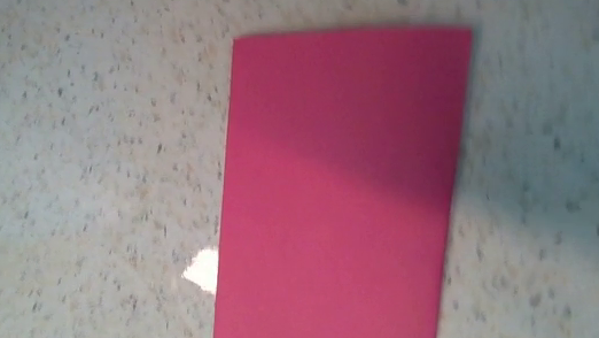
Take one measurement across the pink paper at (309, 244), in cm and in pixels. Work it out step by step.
Physical size ≈ 9.4 cm
Edge pixels: (220, 238), (443, 254)
Size in pixels = √((443 − 220)² + (254 − 238)²) = 224 px
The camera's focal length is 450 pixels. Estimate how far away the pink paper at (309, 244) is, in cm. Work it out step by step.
Depth = focal length × physical size ÷ size in pixels = 450 × 9.4 ÷ 224 = 18.9 cm
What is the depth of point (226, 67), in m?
0.198
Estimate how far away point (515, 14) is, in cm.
15.1
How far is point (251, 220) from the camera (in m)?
0.198
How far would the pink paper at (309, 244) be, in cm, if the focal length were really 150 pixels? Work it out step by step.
Depth = focal length × physical size ÷ size in pixels = 150 × 9.4 ÷ 224 = 6.3 cm
